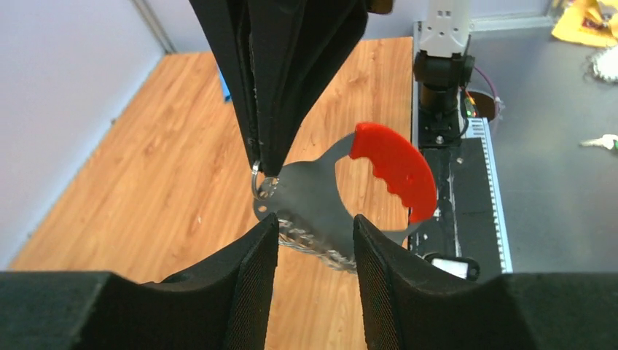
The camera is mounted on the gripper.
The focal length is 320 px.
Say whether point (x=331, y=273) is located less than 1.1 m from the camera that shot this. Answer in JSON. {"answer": true}
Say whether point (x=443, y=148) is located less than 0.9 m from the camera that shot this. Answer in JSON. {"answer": true}
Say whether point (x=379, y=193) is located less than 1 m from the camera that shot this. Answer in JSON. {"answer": true}
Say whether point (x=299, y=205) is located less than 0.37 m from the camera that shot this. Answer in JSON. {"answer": true}
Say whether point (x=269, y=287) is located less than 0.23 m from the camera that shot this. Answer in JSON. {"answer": true}
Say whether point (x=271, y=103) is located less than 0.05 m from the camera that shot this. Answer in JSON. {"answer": false}
